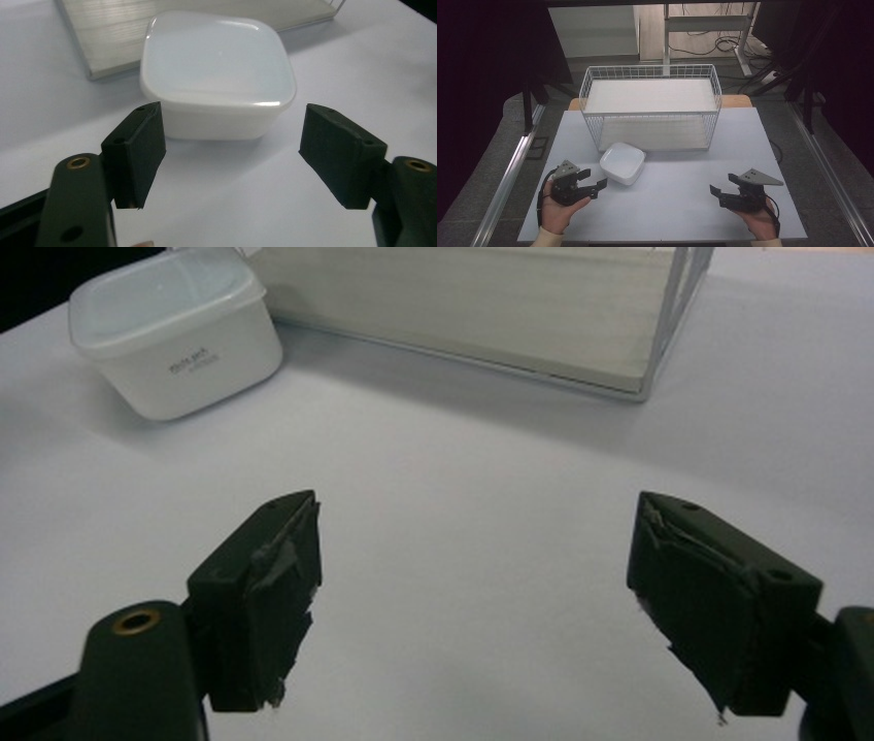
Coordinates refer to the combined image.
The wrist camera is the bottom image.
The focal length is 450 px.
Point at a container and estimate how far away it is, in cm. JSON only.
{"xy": [174, 330], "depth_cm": 25.5}
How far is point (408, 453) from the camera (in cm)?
24.7
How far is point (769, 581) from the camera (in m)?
0.063
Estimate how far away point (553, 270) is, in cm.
32.6
